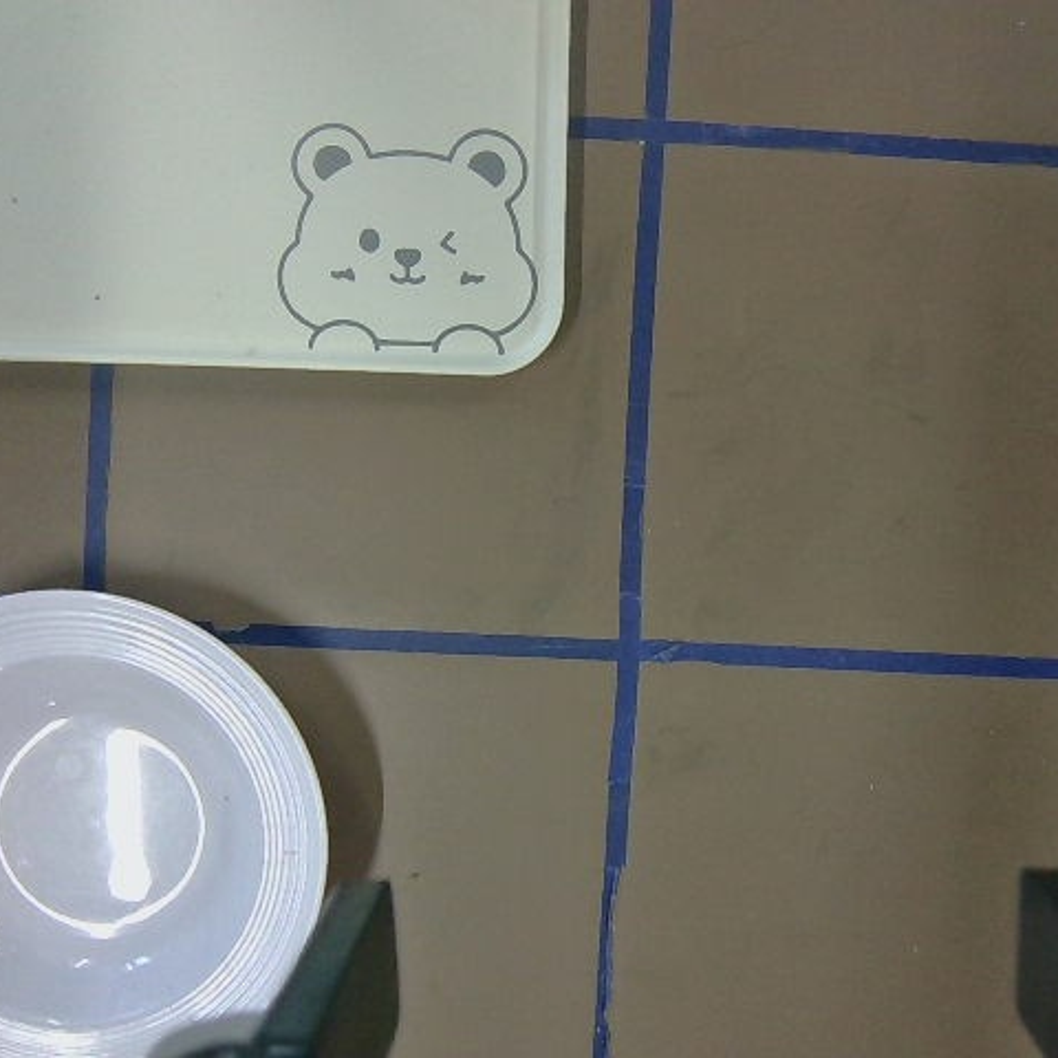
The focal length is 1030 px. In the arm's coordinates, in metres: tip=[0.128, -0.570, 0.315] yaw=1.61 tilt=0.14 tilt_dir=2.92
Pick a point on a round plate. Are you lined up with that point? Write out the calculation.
Round plate: at (102, 816)
Going straight down, the gripper lands at: (628, 671)
Offset right in the picture ~ -0.242 m
Offset up in the picture ~ -0.059 m
Picture right, in the arm's axes = (cos(yaw), sin(yaw)) = (cos(1.61), sin(1.61)) = (-0.039, 0.999)
Picture up, in the arm's axes = (-sin(yaw), cos(yaw)) = (-0.999, -0.039)
Move = offset right * picture right + offset up * picture up = -0.242 * (-0.039, 0.999) + (-0.059) * (-0.999, -0.039) = (0.068, -0.239) m
Goal = tip + move = (0.128, -0.570) + (0.068, -0.239) = (0.196, -0.809) m
Distance to move = sqrt(0.068**2 + (-0.239)**2) = 0.248 m
Lined up (within 0.02 m)? 0.248 >= 0.02, so no
